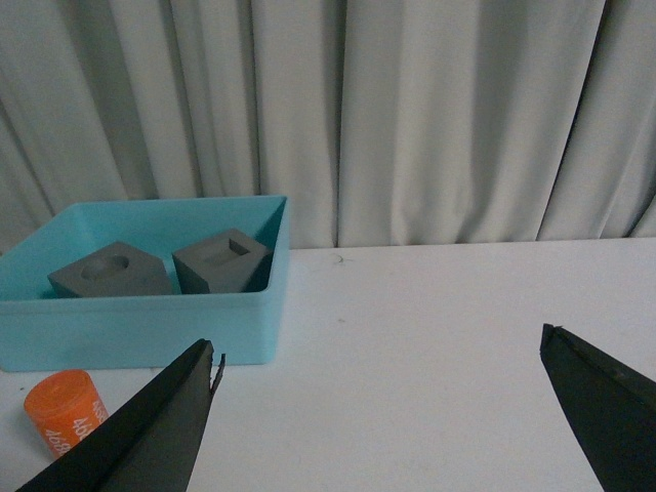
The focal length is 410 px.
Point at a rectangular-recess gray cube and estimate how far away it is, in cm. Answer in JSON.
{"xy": [221, 263], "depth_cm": 47.4}
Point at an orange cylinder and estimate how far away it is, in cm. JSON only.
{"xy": [65, 407], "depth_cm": 30.6}
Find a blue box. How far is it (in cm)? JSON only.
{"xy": [48, 333], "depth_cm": 40.5}
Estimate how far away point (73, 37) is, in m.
0.487
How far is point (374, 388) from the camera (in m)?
0.413
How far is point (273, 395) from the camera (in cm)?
41.0
